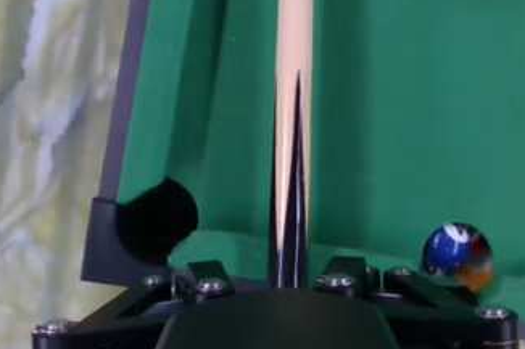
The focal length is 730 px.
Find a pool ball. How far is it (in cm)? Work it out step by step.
Location: (446, 246)
Edge pixels: (429, 265), (465, 230)
Size in the image = √((465 − 429)² + (265 − 230)²) = 50 px
Real size ≈ 2.5 cm
Depth = focal length × real size / size in the image = 730 × 2.5 / 50 = 36.5 cm
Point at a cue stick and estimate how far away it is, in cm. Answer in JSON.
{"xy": [293, 84], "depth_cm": 32.0}
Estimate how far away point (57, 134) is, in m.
0.409
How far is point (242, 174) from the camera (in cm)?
35.4
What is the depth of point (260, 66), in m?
0.351
